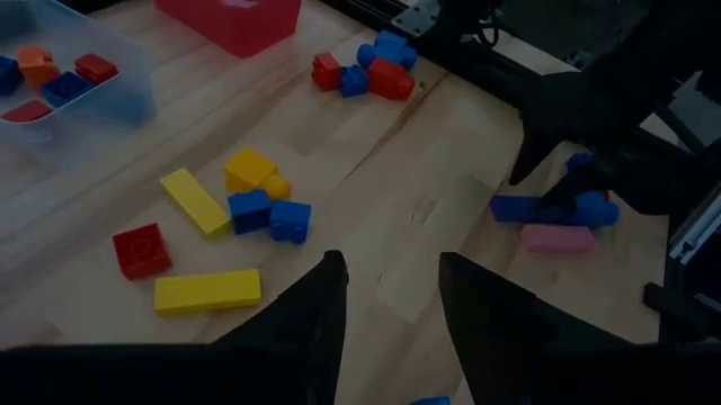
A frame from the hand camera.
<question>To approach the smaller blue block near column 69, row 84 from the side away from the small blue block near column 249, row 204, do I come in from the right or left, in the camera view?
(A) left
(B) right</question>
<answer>A</answer>
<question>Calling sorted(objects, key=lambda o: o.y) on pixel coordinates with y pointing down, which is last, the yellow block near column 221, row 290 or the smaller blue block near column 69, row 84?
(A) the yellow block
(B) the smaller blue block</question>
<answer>A</answer>
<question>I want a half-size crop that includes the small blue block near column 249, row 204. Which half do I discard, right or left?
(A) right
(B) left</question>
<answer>A</answer>
